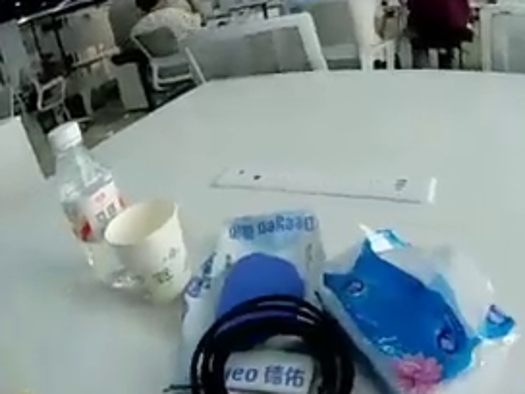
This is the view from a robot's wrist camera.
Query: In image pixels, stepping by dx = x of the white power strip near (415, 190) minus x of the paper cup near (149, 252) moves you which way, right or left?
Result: right
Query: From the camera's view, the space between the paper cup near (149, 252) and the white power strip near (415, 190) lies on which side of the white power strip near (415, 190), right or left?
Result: left
